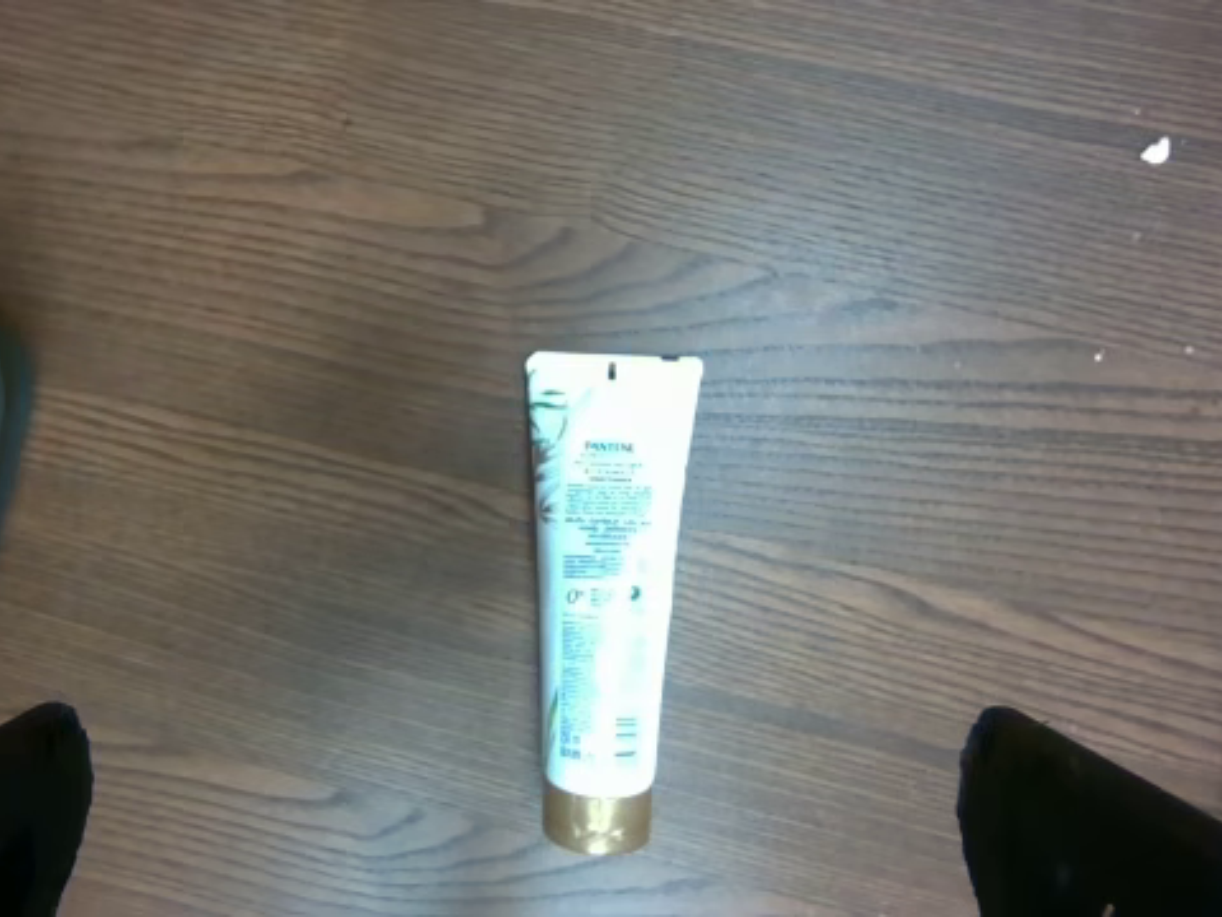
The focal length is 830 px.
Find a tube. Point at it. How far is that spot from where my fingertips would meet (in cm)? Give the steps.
Where the fingertips would meet: at (506, 754), depth ~ 9.5 cm
Tube: at (614, 403), depth ~ 36.5 cm
Forward = object depth - fingertip depth = 36.5 - 9.5 = 27.0 cm
Right of the fingertips ~ 4.5 cm
Down from the fingertips ~ -5.9 cm
Total distance = sqrt(forward**2 + right**2 + down**2) = sqrt(27.0**2 + 4.5**2 + (-5.9)**2) = 28.0 cm
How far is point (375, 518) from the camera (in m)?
0.391
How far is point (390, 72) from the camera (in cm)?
37.0
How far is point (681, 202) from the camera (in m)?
0.367
